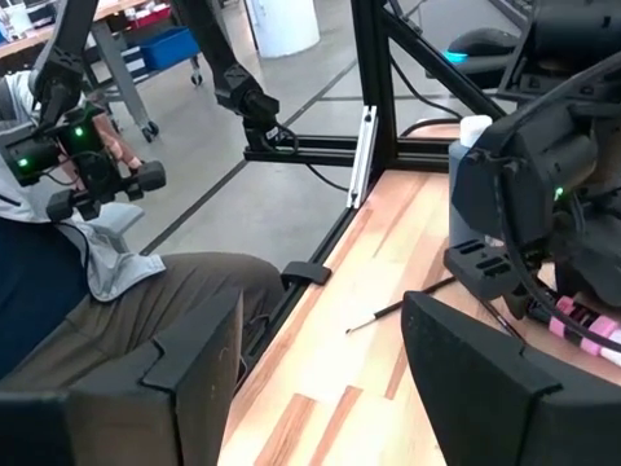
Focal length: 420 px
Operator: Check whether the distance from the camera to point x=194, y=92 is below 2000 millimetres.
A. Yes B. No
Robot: B. No
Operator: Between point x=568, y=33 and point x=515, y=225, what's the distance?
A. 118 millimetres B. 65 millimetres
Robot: A. 118 millimetres
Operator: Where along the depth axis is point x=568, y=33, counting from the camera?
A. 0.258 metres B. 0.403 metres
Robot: A. 0.258 metres
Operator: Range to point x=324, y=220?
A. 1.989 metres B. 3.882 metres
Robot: A. 1.989 metres
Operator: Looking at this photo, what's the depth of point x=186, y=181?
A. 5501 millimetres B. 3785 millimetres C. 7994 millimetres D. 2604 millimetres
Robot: D. 2604 millimetres
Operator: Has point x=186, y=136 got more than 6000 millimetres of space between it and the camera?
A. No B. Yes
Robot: A. No
